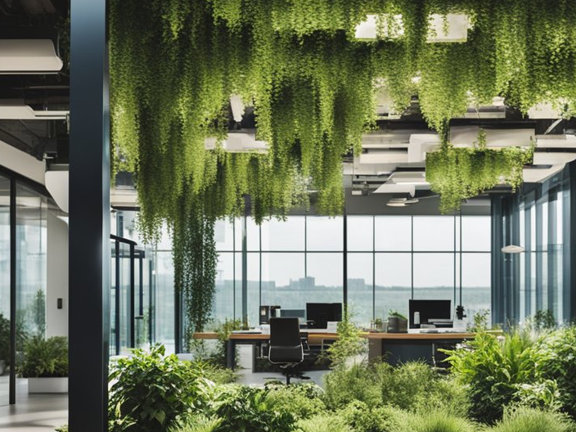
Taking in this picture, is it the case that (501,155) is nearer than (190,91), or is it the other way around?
(190,91)

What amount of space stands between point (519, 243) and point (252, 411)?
1431 cm

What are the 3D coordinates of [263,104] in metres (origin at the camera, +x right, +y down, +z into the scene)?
(-0.20, -0.91, 5.86)

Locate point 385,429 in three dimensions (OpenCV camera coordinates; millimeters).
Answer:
(737, 1613, 5275)

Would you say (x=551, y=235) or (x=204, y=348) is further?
(x=551, y=235)

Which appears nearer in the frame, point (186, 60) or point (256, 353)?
point (186, 60)

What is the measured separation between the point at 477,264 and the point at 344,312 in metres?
8.42

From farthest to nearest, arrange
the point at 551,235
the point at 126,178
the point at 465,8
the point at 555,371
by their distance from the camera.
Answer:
the point at 551,235 → the point at 126,178 → the point at 555,371 → the point at 465,8

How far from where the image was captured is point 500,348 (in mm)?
6289

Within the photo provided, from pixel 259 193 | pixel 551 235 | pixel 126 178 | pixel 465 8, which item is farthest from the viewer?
pixel 551 235

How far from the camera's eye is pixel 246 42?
5396 mm

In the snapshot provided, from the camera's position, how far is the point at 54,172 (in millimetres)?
8202

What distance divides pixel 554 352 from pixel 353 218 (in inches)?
507

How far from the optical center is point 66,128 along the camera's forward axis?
31.5ft

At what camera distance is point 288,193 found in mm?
8283

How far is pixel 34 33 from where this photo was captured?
18.5 feet

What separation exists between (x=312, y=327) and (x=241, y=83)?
24.7 ft

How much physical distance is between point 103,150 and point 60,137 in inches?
182

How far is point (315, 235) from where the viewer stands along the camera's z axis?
63.0ft

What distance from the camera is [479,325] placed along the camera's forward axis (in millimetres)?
10935

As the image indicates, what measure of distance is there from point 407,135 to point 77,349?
623 centimetres

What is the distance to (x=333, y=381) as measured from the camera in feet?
23.1

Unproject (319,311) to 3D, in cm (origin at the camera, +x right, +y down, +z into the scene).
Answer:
(55, 167, 1234)
